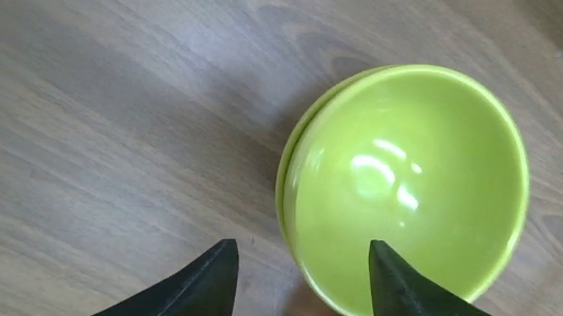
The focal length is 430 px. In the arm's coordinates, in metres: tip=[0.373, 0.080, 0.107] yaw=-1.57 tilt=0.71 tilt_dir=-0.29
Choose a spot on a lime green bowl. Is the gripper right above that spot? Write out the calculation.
Lime green bowl: pixel (409, 160)
Where the gripper would land: (292, 234)
Error right in the image ≈ 0.071 m
Error up in the image ≈ 0.021 m
Image right, in the arm's axes = (cos(yaw), sin(yaw)) = (cos(-1.57), sin(-1.57)) = (0.001, -1.000)
Image up, in the arm's axes = (-sin(yaw), cos(yaw)) = (1.000, 0.001)
Move = error right × image right + error up × image up = 0.071 × (0.001, -1.000) + 0.021 × (1.000, 0.001) = (0.021, -0.071) m
Goal = tip + move = (0.373, 0.080) + (0.021, -0.071) = (0.394, 0.009) m
Length of the move = √(0.021² + (-0.071)²) = 0.074 m
Lined up (within 0.02 m)? 0.074 ≥ 0.02, so no
